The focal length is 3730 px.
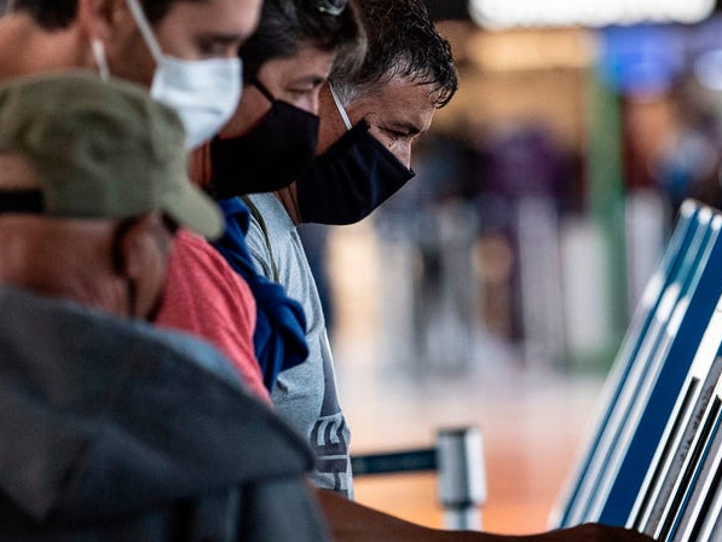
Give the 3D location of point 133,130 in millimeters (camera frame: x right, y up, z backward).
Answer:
(-173, 107, -2827)

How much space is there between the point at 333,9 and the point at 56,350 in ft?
4.65

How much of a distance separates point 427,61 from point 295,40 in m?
1.06

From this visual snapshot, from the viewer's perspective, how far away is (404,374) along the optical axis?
21.9 meters

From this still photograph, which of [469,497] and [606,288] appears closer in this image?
[469,497]

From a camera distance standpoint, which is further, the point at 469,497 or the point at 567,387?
the point at 567,387

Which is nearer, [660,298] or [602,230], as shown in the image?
[660,298]

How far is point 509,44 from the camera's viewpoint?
138 ft

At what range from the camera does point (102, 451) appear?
2.65 meters

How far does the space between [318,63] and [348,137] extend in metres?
0.88

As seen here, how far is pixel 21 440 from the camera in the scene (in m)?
2.68

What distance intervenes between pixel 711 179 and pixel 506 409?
2.89m

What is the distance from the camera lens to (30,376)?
9.07 ft

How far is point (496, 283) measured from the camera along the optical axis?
2583 cm

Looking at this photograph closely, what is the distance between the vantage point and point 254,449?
2.76 m

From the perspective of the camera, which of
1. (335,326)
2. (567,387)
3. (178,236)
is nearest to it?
(178,236)

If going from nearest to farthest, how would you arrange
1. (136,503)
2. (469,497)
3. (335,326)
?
(136,503)
(469,497)
(335,326)

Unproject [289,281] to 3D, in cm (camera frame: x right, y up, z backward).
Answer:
(-9, -1, -471)

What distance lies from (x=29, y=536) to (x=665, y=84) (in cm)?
3373

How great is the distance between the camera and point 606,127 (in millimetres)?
22515

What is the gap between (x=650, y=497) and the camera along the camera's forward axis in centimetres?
480

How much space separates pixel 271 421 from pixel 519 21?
13.9m

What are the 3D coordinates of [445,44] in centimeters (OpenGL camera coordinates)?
(12, 32, -533)
